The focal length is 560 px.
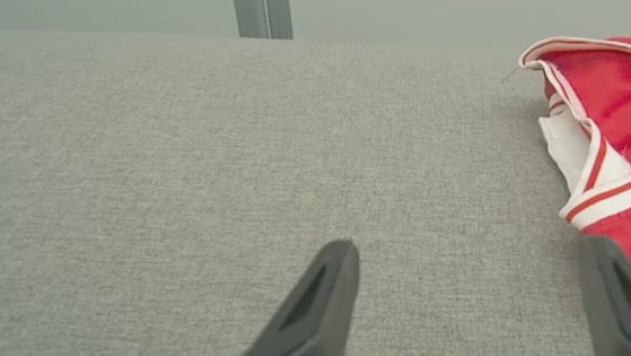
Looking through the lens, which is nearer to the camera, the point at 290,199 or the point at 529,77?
the point at 290,199

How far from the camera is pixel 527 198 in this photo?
26.7 cm

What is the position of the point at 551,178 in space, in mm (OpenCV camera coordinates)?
(125, -1, 280)

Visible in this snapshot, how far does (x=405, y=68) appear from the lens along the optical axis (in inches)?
16.21

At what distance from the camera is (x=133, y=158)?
1.057 feet

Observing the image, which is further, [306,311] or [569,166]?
[569,166]

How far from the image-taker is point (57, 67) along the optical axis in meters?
0.445

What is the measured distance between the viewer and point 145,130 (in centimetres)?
34.8

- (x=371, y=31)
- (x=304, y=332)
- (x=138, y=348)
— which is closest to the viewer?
(x=304, y=332)

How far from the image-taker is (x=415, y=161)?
0.300 metres

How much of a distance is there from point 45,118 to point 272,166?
0.507 feet

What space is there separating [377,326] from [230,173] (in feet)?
0.409

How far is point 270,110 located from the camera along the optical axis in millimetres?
356

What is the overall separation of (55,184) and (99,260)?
0.069 m

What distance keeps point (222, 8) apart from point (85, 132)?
1.615ft

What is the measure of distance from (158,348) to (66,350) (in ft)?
0.108

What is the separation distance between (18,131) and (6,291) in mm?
138

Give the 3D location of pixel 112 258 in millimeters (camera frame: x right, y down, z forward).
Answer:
(-84, 35, 260)

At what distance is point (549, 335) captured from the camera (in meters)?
0.201

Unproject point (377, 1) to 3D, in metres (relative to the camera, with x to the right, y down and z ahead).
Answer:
(0.085, -0.237, 0.766)

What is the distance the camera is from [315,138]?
0.324m

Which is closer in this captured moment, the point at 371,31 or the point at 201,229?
the point at 201,229

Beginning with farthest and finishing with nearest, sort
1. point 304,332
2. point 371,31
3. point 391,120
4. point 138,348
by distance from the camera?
1. point 371,31
2. point 391,120
3. point 138,348
4. point 304,332
